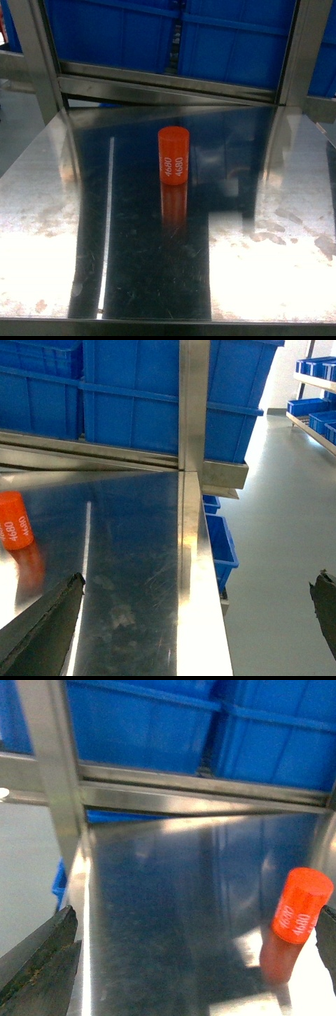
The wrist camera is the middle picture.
Operator: What left-right shift would put the TCP in line with the capacitor at pixel column 11, row 520 (cm)?
Robot: left by 25.2
Operator: Tell me whether the jaws would still fall short of the capacitor at pixel column 11, row 520 once pushed 50 cm along their axis.
Robot: No
